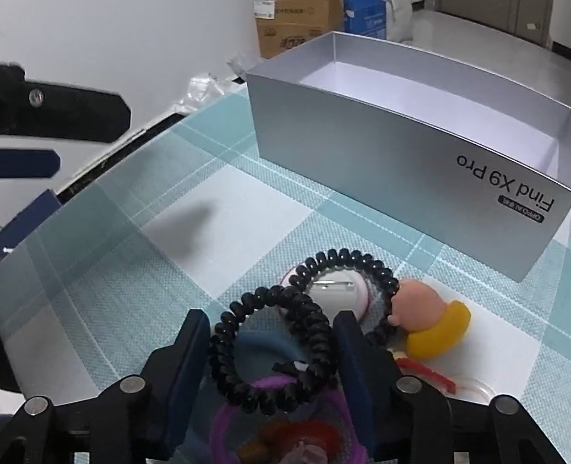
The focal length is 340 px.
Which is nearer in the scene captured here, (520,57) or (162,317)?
(162,317)

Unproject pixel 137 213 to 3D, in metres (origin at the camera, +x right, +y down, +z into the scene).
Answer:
(-0.090, -0.011, 0.193)

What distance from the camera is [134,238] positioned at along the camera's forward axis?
181 mm

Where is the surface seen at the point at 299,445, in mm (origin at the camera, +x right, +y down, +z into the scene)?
(5, 70, 96)

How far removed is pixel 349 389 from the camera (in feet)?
0.286

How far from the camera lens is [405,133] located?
0.134 m

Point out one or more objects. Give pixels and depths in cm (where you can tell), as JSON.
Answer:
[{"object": "white round badge", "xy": [335, 291], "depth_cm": 13.7}, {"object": "black spiral hair tie", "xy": [268, 344]}]

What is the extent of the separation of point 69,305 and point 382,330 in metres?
0.156

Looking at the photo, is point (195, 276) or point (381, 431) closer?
point (381, 431)

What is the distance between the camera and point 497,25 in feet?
5.348

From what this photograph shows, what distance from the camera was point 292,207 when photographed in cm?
18.6

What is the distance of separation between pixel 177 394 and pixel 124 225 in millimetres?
143

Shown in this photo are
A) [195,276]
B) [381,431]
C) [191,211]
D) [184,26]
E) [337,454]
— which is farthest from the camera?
[184,26]

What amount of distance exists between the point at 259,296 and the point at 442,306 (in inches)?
2.71

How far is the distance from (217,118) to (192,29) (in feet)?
2.791

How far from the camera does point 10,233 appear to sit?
0.658 meters

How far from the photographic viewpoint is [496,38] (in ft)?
4.959

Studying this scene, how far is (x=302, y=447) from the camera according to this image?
0.309 ft
